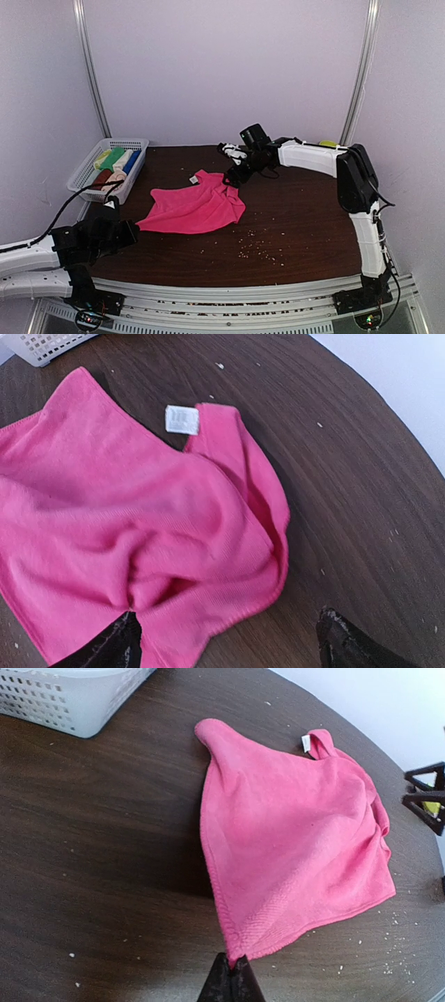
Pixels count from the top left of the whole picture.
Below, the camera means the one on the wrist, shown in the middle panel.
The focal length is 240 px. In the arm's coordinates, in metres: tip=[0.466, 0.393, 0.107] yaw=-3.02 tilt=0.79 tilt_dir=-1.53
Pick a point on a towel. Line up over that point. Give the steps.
Towel: pixel (139, 522)
Going straight down, the gripper lands at: (222, 610)
Offset right in the picture ≈ -0.059 m
Offset up in the picture ≈ 0.062 m
Picture right, in the arm's axes = (cos(yaw), sin(yaw)) = (cos(-3.02), sin(-3.02)) = (-0.993, -0.121)
Picture up, in the arm's axes = (-sin(yaw), cos(yaw)) = (0.121, -0.993)
Move = offset right × picture right + offset up × picture up = -0.059 × (-0.993, -0.121) + 0.062 × (0.121, -0.993) = (0.066, -0.054) m
Goal = tip + move = (0.466, 0.393) + (0.066, -0.054) = (0.532, 0.339) m
Length of the move = √(0.066² + (-0.054)²) = 0.085 m
Already lined up (within 0.02 m)? 0.085 ≥ 0.02, so no
